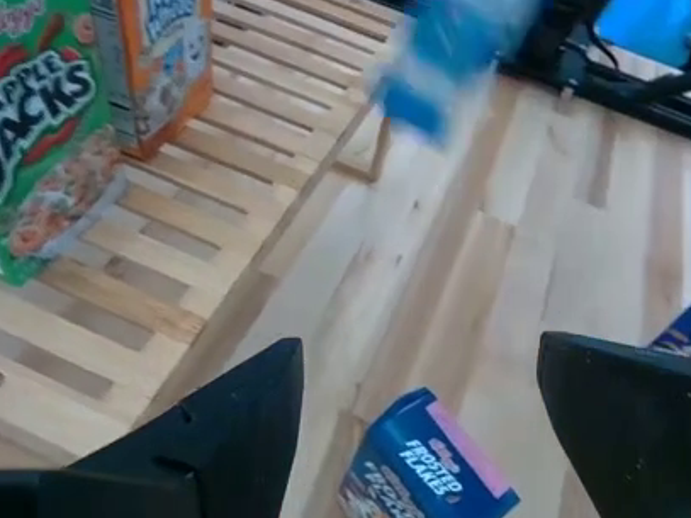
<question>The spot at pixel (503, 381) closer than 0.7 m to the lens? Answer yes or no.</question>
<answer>Yes</answer>
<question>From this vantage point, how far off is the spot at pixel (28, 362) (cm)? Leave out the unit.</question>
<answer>23.0</answer>
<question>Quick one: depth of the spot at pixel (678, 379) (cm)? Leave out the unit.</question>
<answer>6.9</answer>
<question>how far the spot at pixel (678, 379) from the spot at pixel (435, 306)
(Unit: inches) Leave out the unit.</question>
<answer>16.6</answer>
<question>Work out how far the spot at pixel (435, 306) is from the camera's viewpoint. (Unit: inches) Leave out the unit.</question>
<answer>19.2</answer>
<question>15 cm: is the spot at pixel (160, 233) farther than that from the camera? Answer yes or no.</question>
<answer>Yes</answer>
